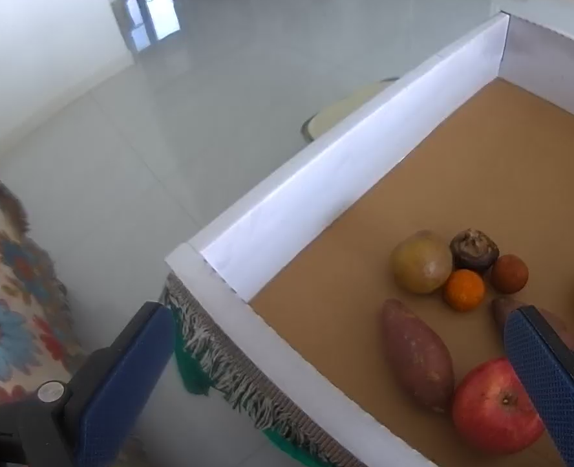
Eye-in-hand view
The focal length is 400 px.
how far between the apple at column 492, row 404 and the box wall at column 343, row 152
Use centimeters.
About 20.7 centimeters
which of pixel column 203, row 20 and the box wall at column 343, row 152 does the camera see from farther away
Pixel column 203, row 20
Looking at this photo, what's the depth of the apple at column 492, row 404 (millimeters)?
About 199 millimeters
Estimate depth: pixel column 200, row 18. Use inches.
About 77.1 inches
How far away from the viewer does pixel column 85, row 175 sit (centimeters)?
About 132.2 centimeters
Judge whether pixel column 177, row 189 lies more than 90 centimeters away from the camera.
Yes
